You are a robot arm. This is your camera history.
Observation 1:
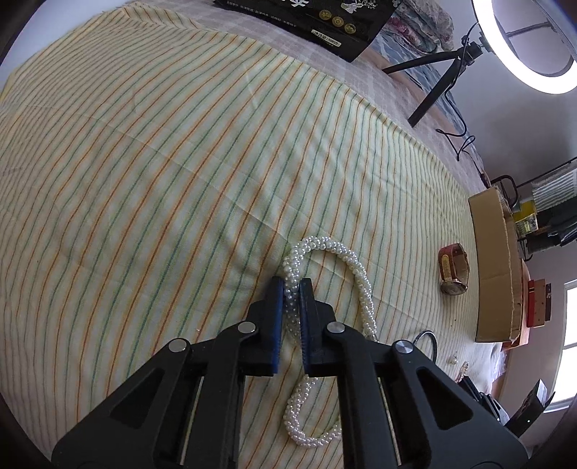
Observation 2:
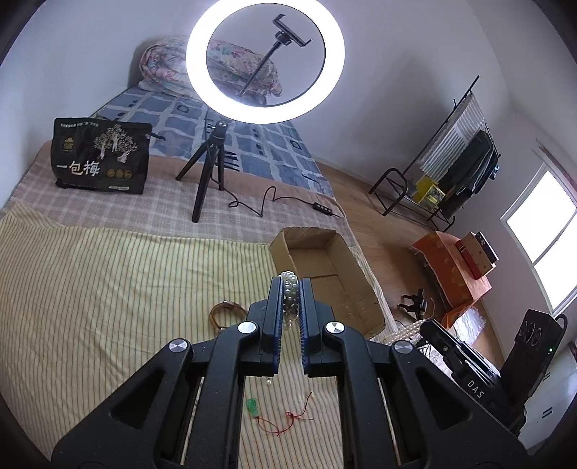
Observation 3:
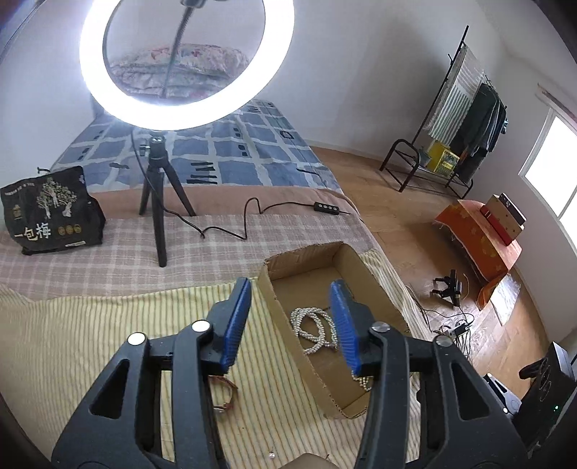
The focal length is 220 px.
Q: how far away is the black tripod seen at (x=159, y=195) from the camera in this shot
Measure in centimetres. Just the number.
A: 28.7
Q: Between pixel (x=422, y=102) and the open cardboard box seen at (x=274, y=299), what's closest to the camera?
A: open cardboard box seen at (x=274, y=299)
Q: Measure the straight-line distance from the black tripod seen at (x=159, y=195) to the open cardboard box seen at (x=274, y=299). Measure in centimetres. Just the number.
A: 22.5
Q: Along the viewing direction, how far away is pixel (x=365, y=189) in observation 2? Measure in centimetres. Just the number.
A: 208.4
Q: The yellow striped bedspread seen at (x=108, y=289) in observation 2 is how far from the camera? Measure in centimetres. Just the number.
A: 24.2
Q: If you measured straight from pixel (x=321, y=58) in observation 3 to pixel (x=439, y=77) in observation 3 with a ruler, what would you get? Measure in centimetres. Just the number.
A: 128.6
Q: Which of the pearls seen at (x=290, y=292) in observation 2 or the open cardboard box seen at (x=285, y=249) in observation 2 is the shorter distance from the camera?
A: pearls
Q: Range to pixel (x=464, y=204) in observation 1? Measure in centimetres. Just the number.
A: 28.1
